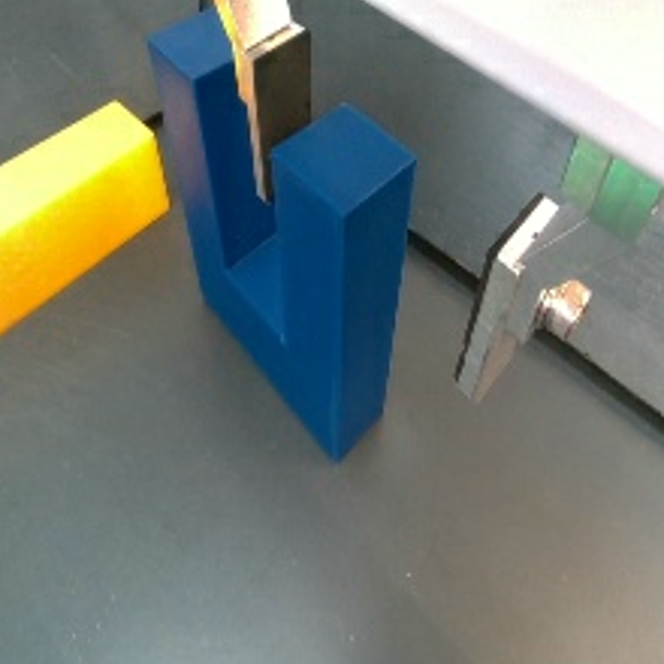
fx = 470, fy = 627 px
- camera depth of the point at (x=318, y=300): 152 mm
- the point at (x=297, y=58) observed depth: 155 mm
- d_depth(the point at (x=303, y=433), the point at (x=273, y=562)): 29 mm
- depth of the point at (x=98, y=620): 167 mm
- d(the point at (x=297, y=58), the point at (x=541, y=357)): 157 mm
